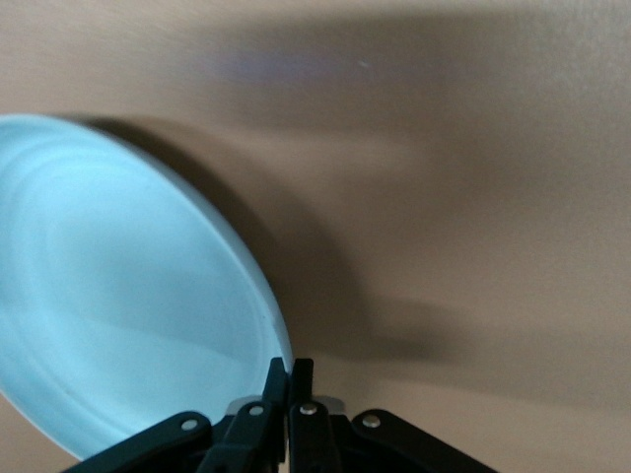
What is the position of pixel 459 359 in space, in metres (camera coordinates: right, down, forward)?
(0.059, 0.050, 0.158)

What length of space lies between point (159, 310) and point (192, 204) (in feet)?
0.235

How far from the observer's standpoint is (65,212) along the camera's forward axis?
0.175 m

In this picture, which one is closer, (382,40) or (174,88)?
(382,40)

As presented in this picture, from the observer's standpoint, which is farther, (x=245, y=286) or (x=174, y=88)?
(x=245, y=286)

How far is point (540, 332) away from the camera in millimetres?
142

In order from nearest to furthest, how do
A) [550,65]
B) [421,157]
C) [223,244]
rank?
[550,65]
[421,157]
[223,244]

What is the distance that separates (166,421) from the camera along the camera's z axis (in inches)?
4.34

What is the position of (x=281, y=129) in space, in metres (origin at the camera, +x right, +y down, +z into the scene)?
(-0.013, -0.039, 0.137)

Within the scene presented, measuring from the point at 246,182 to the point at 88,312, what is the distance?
0.124 metres

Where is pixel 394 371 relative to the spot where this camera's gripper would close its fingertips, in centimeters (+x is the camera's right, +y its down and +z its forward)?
(4.5, 0.0, 0.7)

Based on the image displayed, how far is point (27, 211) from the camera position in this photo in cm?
17.7

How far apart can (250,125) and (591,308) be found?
13.8cm

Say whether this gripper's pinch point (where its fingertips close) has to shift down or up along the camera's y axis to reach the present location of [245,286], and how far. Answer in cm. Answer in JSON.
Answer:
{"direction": "up", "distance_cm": 3.9}

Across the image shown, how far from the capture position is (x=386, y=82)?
0.395 ft

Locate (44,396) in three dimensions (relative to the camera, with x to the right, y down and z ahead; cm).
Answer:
(-15.7, 9.1, 21.7)

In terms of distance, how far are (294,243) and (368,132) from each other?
0.055m

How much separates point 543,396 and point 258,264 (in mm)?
130

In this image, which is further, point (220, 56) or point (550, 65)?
point (220, 56)

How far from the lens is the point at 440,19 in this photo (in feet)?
0.357

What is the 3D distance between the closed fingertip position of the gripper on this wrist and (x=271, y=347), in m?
0.016

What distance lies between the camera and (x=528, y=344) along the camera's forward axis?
14.5 centimetres

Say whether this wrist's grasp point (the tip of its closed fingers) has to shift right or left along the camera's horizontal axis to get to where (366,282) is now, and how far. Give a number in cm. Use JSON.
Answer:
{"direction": "right", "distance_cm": 3.0}

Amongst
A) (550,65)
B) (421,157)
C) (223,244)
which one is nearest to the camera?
(550,65)

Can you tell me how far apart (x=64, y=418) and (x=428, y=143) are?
245 mm

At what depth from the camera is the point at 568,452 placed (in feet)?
0.533

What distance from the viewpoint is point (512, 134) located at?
116 mm
